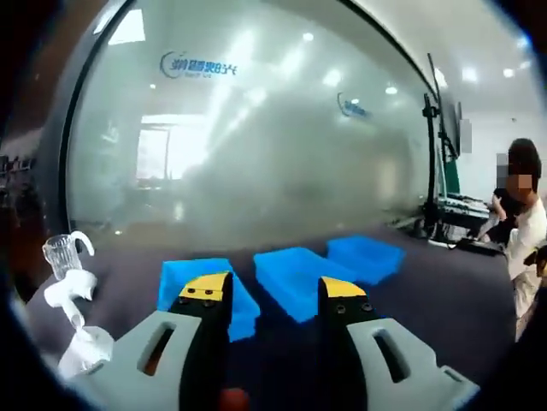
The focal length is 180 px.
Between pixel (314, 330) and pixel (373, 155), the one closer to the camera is pixel (314, 330).
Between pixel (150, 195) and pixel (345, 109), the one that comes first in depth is pixel (150, 195).
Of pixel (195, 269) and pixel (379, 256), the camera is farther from pixel (379, 256).
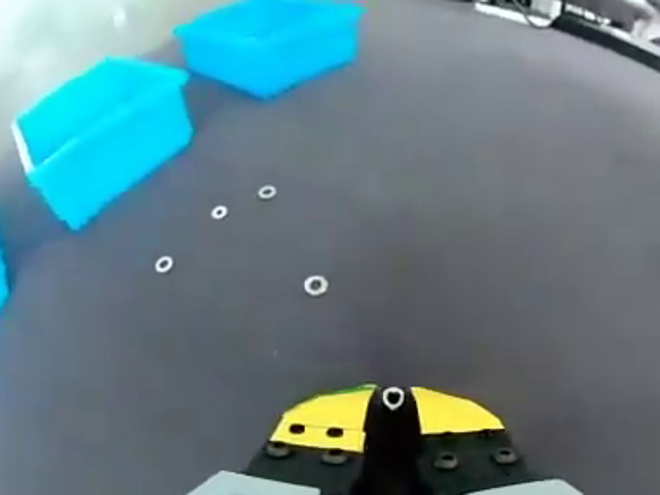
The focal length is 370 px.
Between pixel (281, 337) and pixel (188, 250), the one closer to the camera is pixel (281, 337).
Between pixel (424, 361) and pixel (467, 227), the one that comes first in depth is pixel (424, 361).
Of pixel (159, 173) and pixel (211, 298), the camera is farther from pixel (159, 173).
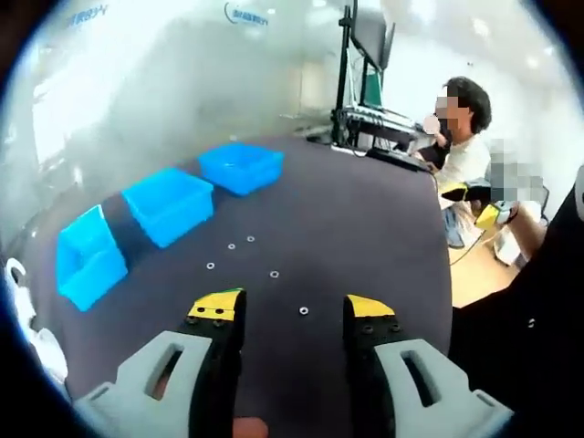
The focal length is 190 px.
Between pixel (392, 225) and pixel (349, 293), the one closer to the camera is pixel (349, 293).
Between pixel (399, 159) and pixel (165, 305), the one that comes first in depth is pixel (165, 305).
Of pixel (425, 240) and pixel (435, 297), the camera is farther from pixel (425, 240).
